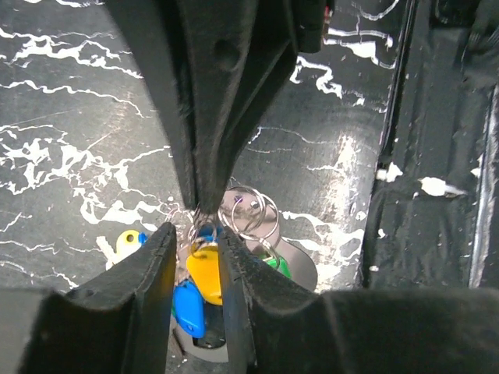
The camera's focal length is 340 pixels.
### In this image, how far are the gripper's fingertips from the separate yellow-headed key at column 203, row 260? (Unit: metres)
0.019 m

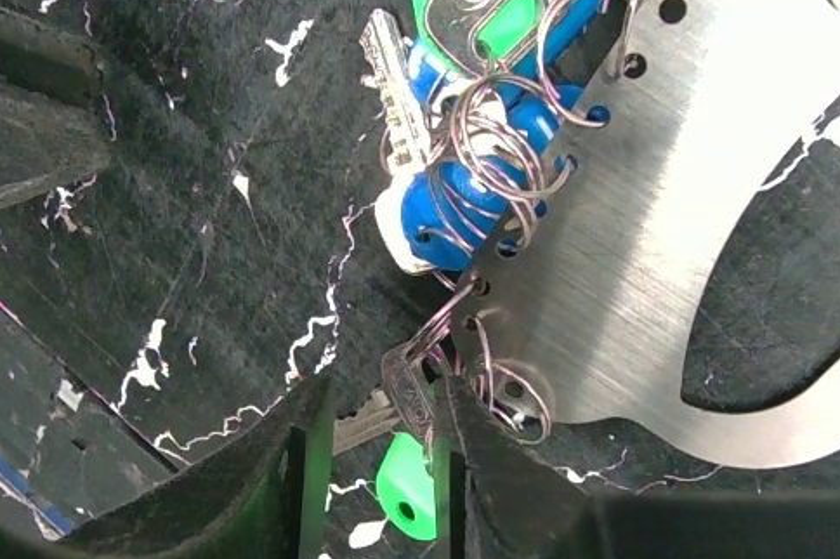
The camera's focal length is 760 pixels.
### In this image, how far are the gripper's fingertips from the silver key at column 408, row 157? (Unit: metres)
0.048 m

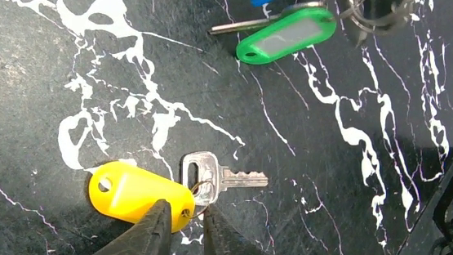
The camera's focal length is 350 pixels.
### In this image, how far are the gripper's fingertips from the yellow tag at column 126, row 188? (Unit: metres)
0.027 m

